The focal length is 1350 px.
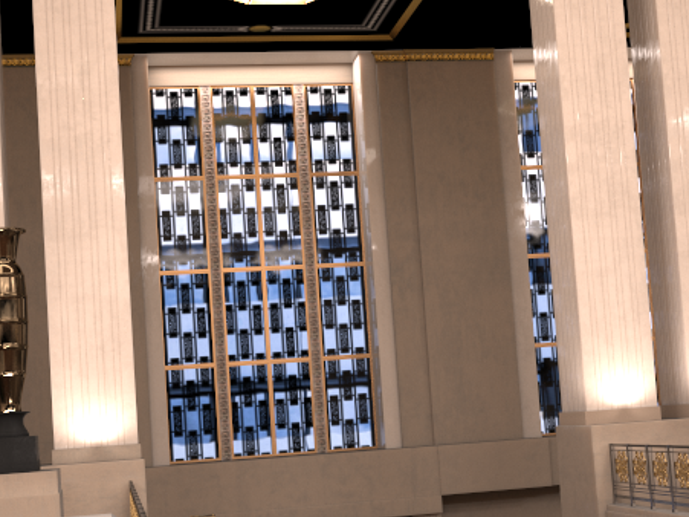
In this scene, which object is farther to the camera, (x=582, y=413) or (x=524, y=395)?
(x=524, y=395)

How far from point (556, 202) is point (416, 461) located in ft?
21.5

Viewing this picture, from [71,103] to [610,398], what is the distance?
5525 millimetres

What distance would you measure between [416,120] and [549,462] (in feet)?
17.1

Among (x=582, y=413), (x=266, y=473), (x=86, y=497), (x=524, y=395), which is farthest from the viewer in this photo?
(x=524, y=395)

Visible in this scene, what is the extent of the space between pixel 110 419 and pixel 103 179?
2.08m

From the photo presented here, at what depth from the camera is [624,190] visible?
1260cm

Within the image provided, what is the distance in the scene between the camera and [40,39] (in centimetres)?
1186

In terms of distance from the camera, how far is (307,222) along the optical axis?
19.5 m

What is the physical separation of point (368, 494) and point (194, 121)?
5.87m

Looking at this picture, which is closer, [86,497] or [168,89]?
[86,497]

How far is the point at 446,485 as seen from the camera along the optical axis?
60.4ft

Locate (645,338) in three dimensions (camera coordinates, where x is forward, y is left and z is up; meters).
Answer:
(12.46, -2.81, -0.75)

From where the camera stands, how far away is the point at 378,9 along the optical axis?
1793 centimetres

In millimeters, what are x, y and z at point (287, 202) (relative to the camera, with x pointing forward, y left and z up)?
(19561, 813, 801)

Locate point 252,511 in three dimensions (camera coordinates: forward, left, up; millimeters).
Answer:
(17924, 1221, -3379)

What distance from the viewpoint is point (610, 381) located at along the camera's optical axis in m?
12.4

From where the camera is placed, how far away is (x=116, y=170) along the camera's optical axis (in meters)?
11.8

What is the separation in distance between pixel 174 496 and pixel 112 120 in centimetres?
736

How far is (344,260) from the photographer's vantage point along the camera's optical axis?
19594 mm

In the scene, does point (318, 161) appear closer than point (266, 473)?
No

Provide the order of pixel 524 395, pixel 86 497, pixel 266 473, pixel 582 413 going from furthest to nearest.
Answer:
pixel 524 395
pixel 266 473
pixel 582 413
pixel 86 497

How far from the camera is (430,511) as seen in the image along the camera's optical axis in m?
18.3
